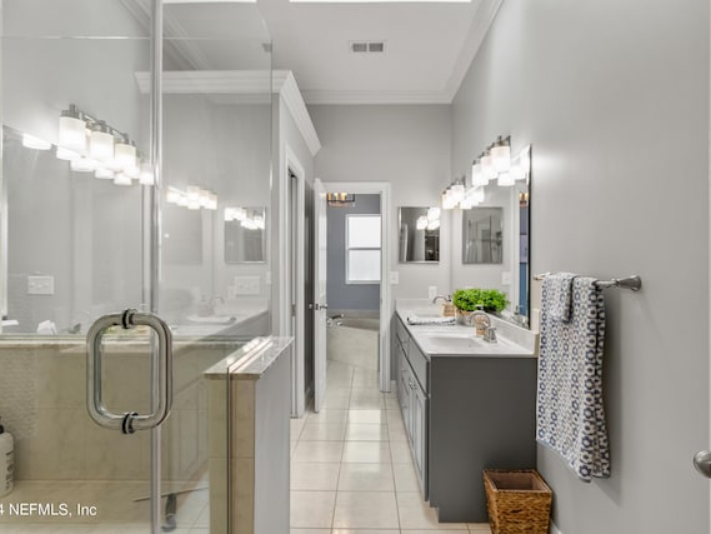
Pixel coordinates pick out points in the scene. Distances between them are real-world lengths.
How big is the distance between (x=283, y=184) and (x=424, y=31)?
1.55 metres

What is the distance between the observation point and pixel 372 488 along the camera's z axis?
8.76 feet

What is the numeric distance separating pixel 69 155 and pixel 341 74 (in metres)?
3.67

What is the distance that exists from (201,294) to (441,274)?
3547mm

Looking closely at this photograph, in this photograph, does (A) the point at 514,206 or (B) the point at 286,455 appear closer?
(B) the point at 286,455

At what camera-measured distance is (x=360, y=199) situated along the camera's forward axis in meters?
7.27

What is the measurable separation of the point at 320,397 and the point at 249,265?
2690 millimetres

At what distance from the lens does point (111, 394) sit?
1.01 m

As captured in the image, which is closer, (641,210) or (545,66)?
(641,210)

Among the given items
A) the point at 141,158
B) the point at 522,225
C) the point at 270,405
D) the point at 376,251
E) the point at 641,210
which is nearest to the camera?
the point at 141,158

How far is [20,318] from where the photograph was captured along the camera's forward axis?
0.84 m

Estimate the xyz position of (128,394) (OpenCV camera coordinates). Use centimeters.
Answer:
(-51, 28, 105)

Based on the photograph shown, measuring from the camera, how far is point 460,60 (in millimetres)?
3910

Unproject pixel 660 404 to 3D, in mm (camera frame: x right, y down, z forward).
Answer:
(884, 399, 1351)

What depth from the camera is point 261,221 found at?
6.89 feet

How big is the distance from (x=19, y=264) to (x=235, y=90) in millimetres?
1127

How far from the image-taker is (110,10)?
3.58 feet

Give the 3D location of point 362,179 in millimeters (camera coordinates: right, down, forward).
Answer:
(78, -893, 4781)

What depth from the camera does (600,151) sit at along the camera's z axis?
1.70m

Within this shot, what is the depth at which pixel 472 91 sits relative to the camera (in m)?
3.79

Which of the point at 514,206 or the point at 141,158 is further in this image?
the point at 514,206

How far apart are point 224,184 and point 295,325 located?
8.45ft

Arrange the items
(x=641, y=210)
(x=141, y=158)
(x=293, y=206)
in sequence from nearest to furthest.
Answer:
(x=141, y=158) → (x=641, y=210) → (x=293, y=206)
